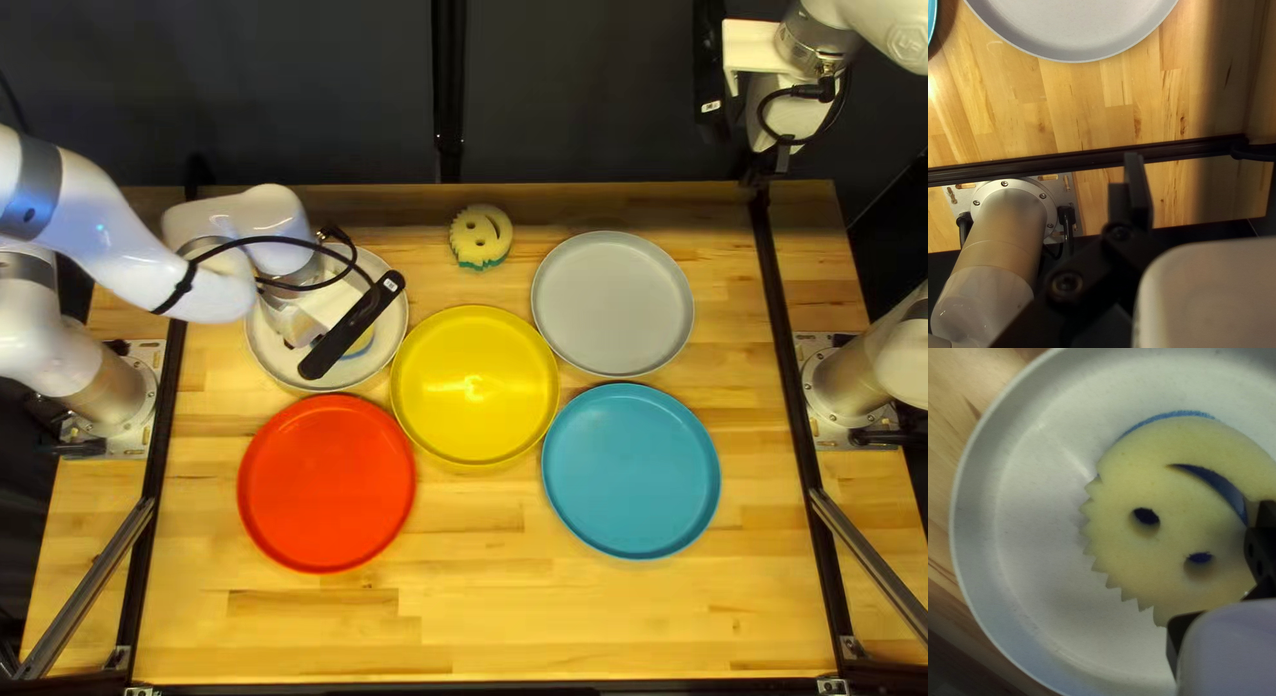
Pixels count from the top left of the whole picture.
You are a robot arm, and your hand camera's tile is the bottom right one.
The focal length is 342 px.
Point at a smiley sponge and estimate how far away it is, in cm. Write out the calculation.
Location: (1180, 502)
Opposite edges: (1122, 597), (1242, 433)
Span in pixels = √((1242 − 1122)² + (597 − 433)²) = 203 px
True span ≈ 10.0 cm
Depth = focal length × true span / span in pixels = 342 × 10.0 / 203 = 16.8 cm
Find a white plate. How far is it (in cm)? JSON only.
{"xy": [1020, 515], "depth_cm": 19.9}
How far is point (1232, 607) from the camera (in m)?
0.078
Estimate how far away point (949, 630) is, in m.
0.240
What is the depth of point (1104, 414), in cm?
17.7
